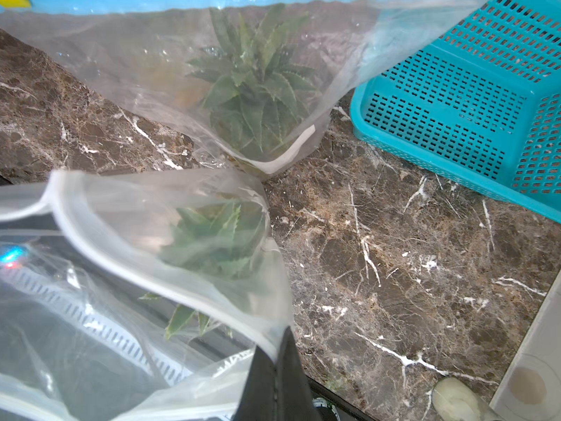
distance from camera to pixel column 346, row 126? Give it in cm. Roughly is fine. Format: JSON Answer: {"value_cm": 41}
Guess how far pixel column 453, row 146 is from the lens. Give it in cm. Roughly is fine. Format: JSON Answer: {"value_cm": 42}
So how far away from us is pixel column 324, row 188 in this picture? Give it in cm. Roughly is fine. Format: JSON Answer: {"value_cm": 41}
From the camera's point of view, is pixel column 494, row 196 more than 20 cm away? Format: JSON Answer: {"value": true}
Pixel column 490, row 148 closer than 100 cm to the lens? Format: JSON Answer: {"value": true}
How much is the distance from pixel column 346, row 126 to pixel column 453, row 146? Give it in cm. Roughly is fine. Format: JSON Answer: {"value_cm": 19}
